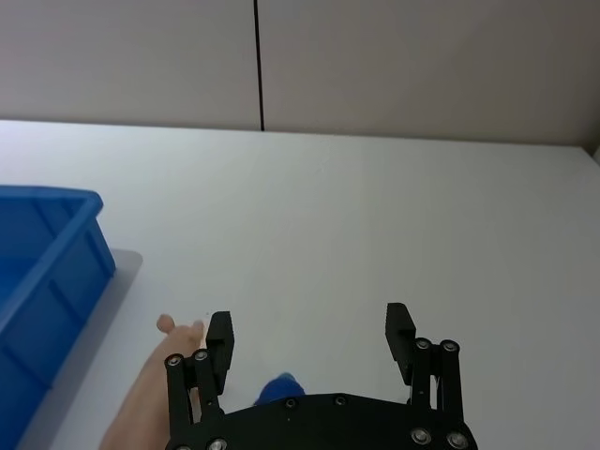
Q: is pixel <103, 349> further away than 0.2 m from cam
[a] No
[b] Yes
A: b
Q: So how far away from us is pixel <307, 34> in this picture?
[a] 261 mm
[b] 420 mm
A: b
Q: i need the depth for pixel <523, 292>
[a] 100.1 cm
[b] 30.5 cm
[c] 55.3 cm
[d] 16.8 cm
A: b
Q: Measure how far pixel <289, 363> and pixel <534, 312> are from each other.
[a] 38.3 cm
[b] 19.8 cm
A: b
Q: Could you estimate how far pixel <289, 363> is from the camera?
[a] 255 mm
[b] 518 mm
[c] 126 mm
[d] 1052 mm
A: a
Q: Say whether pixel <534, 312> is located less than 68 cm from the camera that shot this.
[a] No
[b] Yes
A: b
